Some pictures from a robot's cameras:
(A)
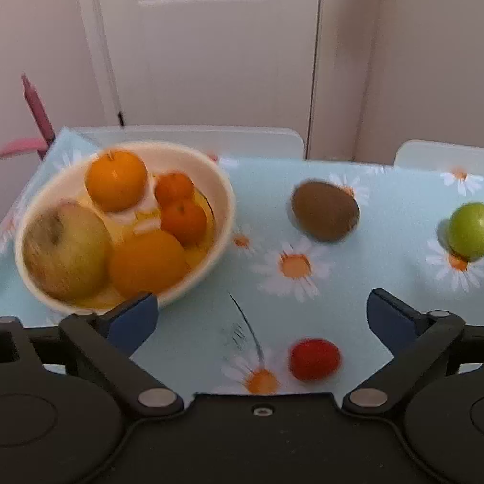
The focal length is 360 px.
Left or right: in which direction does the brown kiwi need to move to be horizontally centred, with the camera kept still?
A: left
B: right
A
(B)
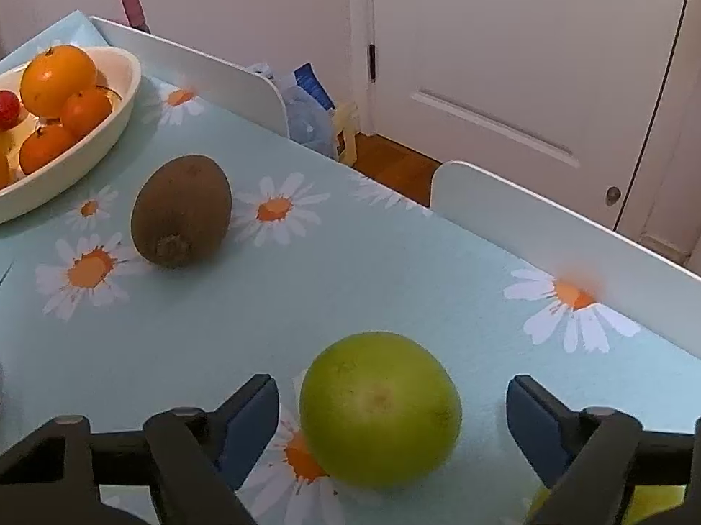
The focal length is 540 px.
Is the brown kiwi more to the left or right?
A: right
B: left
B
